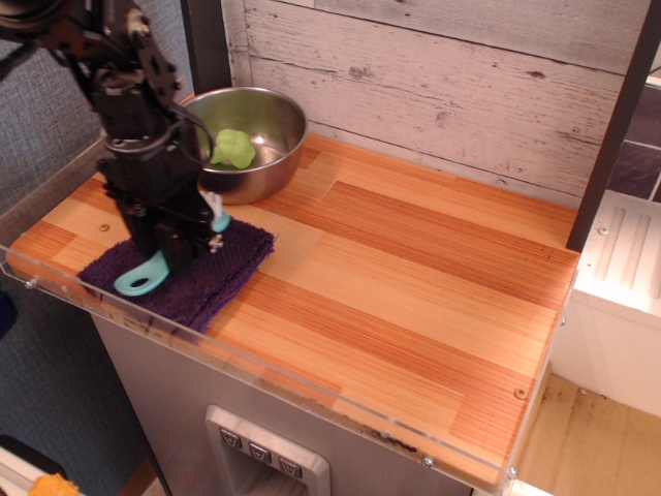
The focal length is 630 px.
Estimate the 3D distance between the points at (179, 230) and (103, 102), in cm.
9.3
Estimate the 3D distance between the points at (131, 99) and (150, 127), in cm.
2.1
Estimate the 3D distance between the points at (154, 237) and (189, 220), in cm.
5.6
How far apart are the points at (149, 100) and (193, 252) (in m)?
0.120
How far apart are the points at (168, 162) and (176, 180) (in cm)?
1.5
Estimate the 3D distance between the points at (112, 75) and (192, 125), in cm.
5.9
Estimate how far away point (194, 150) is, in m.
0.408
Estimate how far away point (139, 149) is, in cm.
36.5
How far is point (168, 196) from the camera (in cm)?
40.2
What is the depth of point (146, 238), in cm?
44.5
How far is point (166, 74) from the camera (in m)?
0.367
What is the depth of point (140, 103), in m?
0.352
